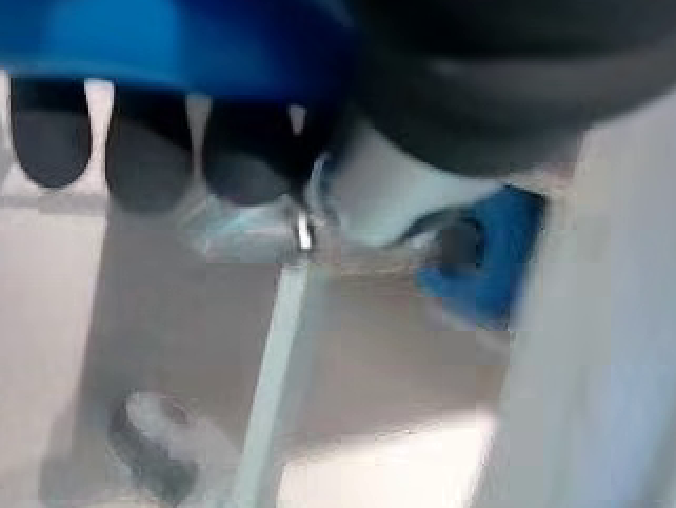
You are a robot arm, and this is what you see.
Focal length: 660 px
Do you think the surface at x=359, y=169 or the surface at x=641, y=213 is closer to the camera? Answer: the surface at x=359, y=169
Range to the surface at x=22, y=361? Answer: 598 mm
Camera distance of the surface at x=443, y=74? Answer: 75 mm
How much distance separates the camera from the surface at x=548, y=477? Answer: 258 mm
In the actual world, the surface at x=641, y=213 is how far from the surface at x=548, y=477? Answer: 99 mm
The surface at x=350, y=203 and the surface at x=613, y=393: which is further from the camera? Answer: the surface at x=613, y=393
